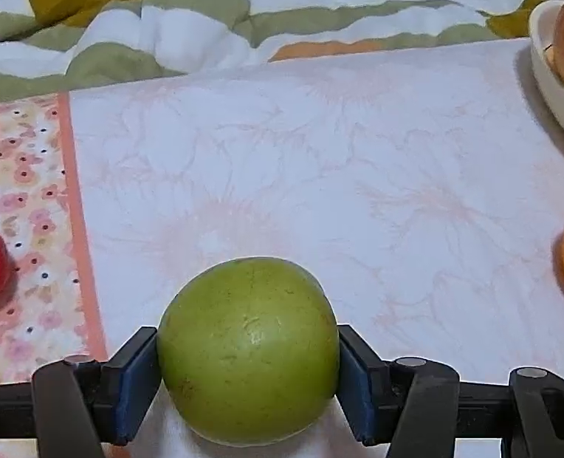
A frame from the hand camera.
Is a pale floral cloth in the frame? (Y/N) Y
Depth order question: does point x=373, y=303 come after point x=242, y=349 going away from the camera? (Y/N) Y
